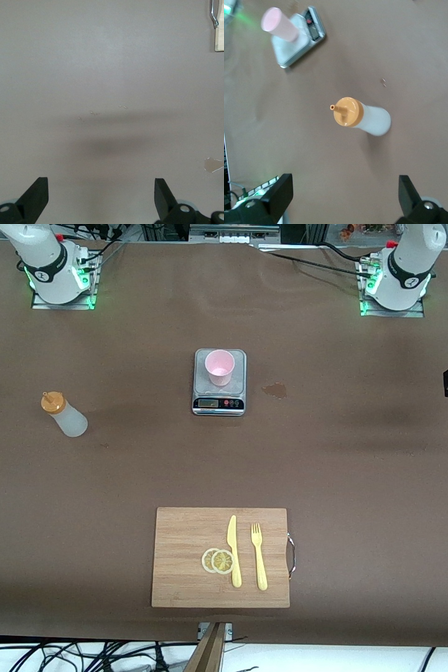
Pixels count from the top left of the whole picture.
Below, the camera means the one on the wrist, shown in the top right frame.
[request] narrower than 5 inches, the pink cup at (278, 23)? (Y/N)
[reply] Y
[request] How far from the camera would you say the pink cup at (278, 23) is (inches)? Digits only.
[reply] 20.6
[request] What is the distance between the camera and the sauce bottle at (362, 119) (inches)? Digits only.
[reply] 12.9
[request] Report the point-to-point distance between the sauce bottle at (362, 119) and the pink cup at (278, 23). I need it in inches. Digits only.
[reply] 16.2
